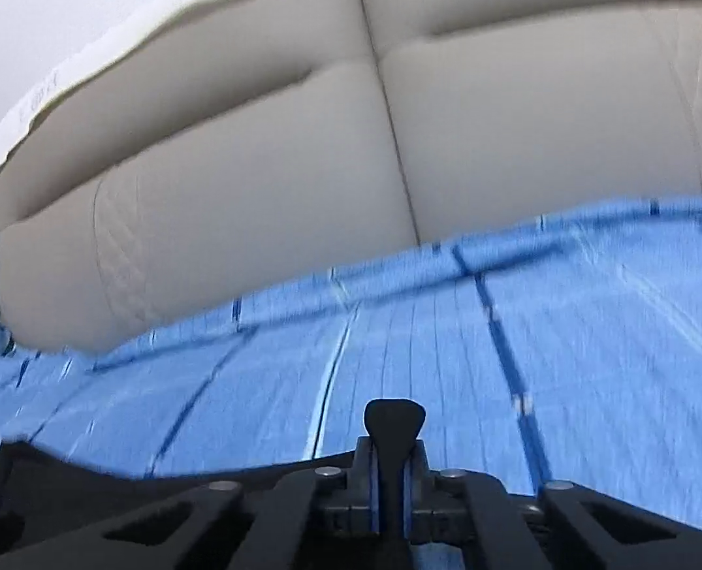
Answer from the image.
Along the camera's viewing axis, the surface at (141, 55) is 542 millimetres out.
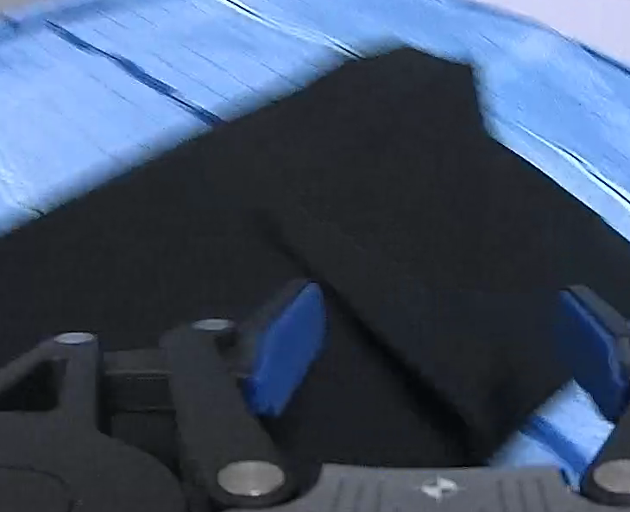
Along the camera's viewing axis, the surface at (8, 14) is 487 millimetres out.
